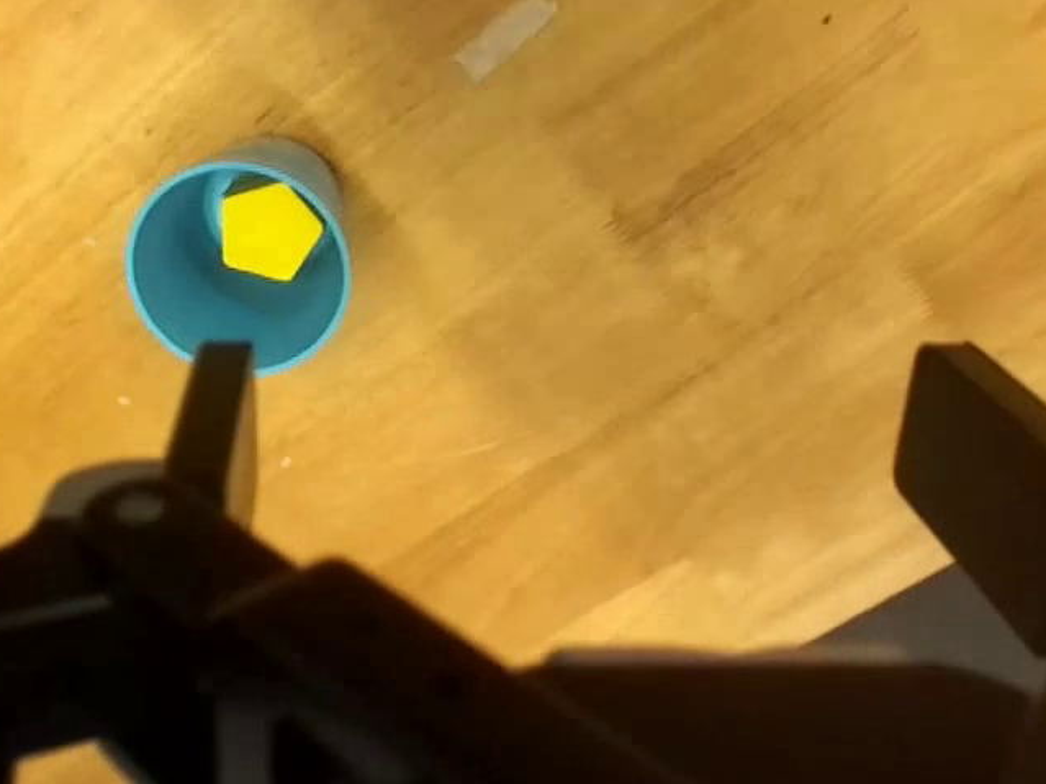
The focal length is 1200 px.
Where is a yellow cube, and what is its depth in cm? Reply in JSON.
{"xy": [270, 233], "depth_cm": 46.0}
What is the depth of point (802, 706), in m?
0.090
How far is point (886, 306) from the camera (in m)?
0.485
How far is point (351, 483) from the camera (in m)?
0.531
